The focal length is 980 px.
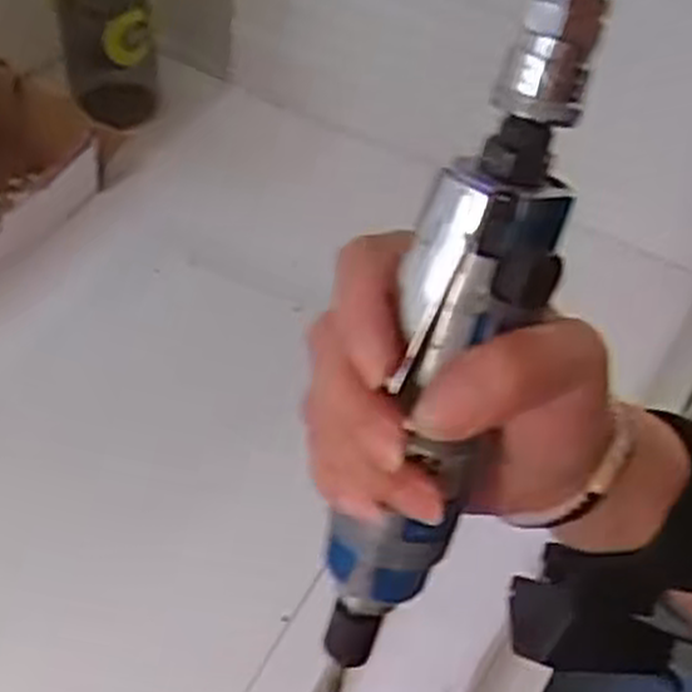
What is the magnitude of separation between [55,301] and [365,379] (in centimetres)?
42.2

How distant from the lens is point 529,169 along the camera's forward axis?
0.866 feet

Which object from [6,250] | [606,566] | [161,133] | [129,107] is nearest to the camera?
[606,566]

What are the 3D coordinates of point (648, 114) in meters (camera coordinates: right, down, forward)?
(0.183, -0.140, 0.599)

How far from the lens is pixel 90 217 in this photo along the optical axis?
2.400 feet

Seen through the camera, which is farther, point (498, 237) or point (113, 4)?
point (113, 4)

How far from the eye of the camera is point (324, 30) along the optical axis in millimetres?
791

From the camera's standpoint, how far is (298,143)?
0.813 metres

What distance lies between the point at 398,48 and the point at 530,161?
1.838 feet

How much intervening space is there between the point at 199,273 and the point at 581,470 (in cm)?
40.0

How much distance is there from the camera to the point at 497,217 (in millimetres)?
258

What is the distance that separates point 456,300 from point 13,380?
0.401 m

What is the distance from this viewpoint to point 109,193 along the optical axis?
76.0cm

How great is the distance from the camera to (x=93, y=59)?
2.901ft

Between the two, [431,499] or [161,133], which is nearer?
[431,499]

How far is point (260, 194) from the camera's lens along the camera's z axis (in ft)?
2.518

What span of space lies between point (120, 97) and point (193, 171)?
0.223 m

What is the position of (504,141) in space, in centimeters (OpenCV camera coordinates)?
(4.3, -5.5, 26.6)

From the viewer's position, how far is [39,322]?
63.1 centimetres

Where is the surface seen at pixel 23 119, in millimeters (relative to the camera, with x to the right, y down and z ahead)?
(-253, -177, 753)

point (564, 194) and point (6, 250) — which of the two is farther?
point (6, 250)

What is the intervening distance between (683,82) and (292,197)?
11.85 inches

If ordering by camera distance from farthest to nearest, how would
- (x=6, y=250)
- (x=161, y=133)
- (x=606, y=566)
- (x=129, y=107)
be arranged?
(x=129, y=107) → (x=161, y=133) → (x=6, y=250) → (x=606, y=566)
